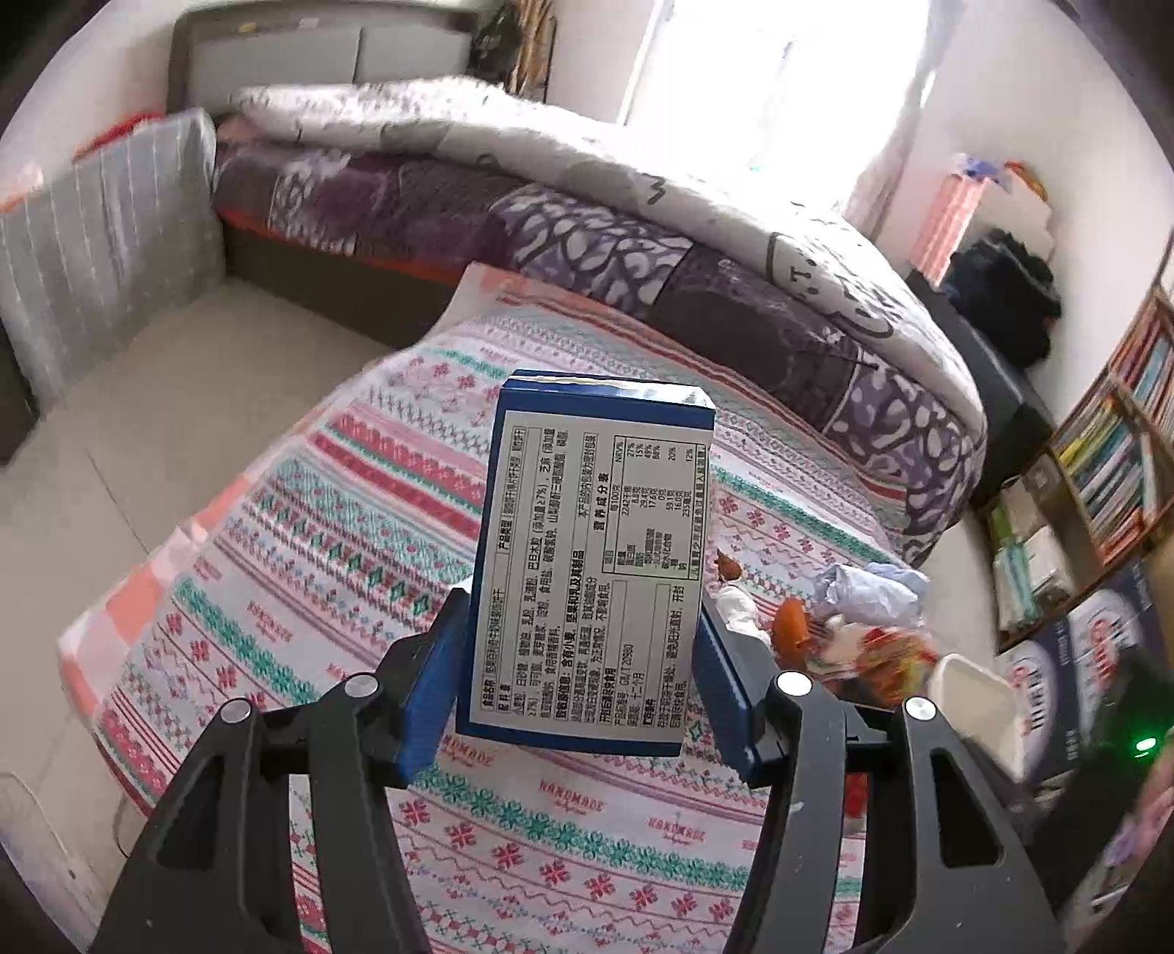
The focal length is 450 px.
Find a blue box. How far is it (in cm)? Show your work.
Position in the image: (588, 566)
Edges: (477, 549), (701, 577)
Size in pixels = sqrt((701 - 477)^2 + (577 - 549)^2) = 226 px
True size: about 5.4 cm
Distance = focal length * true size / size in pixels = 450 * 5.4 / 226 = 10.8 cm
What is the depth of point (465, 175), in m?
0.58
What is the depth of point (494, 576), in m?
0.10
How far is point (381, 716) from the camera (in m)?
0.07
